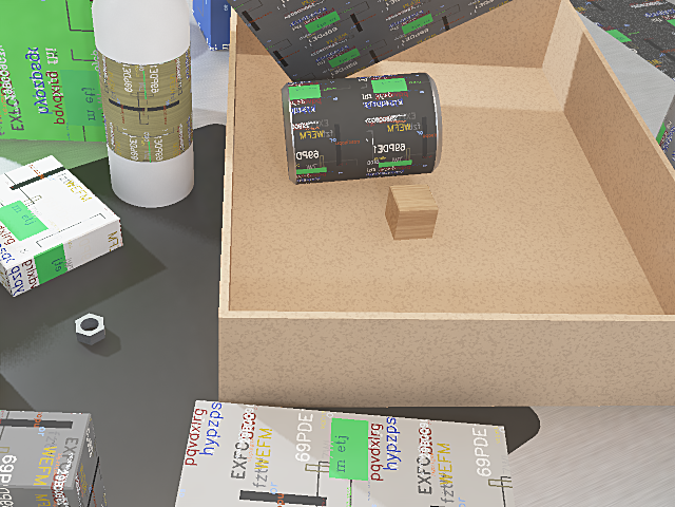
Q: please estimate depth for the cube at <410, 211>
Answer in centimeters. Format: JSON
A: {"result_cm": 56.5}
Q: What distance separates the box at <50, 225> from the camera in centimeters? Format: JSON
A: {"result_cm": 52.7}
Q: Depth estimate for the nut at <88, 323>, please. Answer in centimeters. Format: JSON
A: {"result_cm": 49.7}
Q: How far is the can at <362, 128> from me, looking through this camera in centimeters? Format: JSON
A: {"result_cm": 56.9}
